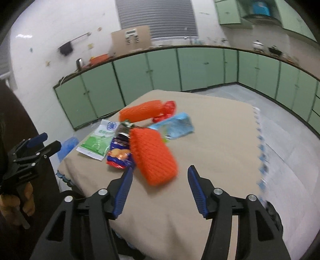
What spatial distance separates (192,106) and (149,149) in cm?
31.3

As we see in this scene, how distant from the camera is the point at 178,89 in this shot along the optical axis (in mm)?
1776

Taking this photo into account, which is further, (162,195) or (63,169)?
(63,169)

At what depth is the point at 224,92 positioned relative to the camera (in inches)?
69.80

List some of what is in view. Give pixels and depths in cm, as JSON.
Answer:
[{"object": "green bag", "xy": [96, 143], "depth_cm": 35.2}]

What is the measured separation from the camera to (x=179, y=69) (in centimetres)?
159.6

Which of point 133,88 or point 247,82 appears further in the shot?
point 247,82

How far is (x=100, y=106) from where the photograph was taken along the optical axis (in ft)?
5.034

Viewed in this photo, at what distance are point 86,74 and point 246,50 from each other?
2670mm

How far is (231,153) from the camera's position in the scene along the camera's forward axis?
25.7cm

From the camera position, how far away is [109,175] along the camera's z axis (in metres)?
0.272

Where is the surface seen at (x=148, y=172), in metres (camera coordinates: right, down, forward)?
(-0.019, 0.062, 0.203)

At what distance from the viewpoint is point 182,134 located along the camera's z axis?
1.104 ft

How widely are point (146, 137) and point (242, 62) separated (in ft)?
8.506

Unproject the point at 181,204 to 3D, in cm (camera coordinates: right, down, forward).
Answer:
(3.9, 12.3, 19.5)

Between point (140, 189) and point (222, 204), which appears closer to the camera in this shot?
point (222, 204)

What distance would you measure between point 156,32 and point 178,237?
2.417 meters

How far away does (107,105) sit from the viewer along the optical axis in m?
1.572
